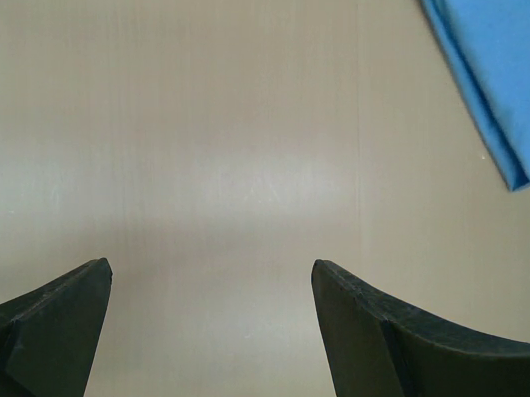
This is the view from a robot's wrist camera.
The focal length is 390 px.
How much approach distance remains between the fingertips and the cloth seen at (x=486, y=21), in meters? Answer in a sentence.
The approach depth from the fingertips to the cloth seen at (x=486, y=21) is about 0.268 meters.

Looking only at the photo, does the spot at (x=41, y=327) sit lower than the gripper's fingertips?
Yes.

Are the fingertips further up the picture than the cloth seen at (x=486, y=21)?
No.

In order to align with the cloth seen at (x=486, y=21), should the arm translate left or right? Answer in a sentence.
In this image, the cloth seen at (x=486, y=21) sits on the gripper's right.

